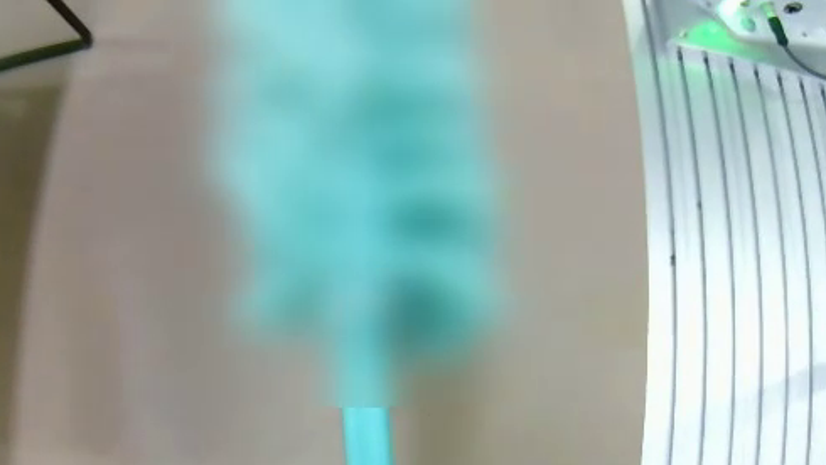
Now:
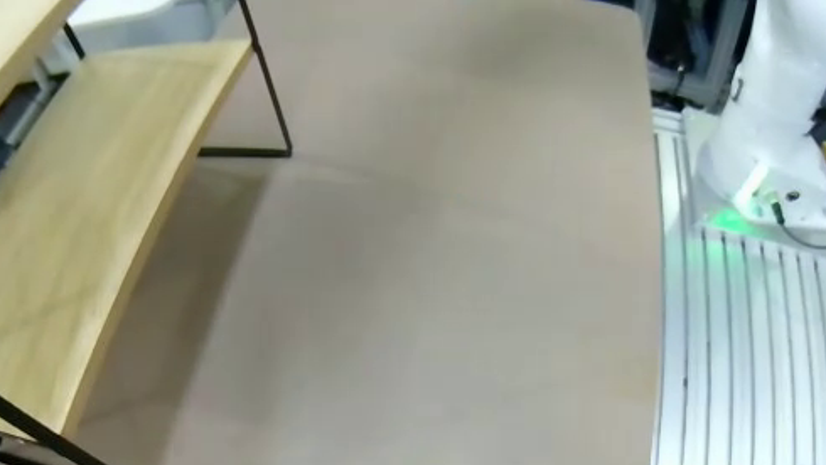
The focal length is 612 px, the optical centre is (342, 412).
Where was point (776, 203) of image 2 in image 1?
[774, 17]
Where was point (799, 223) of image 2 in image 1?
[801, 39]
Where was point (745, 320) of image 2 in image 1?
[744, 171]
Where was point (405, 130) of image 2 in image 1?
out of view
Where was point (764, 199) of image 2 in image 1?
[757, 11]
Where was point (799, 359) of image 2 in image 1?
[813, 221]
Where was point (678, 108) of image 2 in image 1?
out of view
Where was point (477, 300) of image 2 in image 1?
hidden
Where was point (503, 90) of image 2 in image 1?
out of view
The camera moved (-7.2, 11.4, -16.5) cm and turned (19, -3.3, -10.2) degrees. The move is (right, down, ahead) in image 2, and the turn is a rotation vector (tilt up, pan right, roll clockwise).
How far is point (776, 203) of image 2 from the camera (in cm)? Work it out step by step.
Match in image 1: (774, 17)
Lens distortion: too large to triangulate
Depth by eye ≈ 63.4 cm
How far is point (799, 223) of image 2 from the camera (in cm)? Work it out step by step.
Match in image 1: (801, 39)
Lens distortion: too large to triangulate
Depth by eye ≈ 64.4 cm
